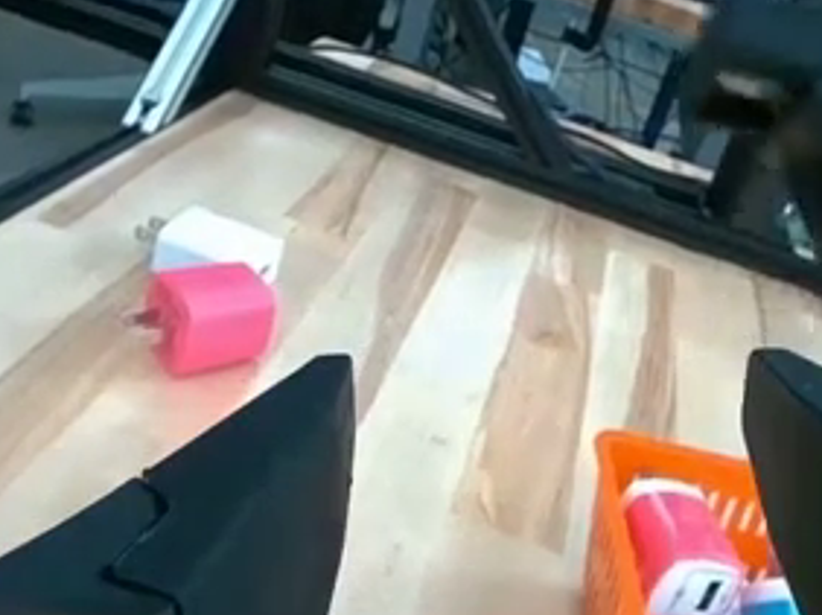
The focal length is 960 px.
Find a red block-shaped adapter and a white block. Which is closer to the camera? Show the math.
Red block-shaped adapter: at (211, 307), depth ≈ 36.4 cm
White block: at (205, 237), depth ≈ 42.2 cm
Depths: 36.4 < 42.2
Closer to the camera: red block-shaped adapter
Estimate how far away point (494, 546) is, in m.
0.338
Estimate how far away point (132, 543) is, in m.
0.065
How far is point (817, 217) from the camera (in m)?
0.295
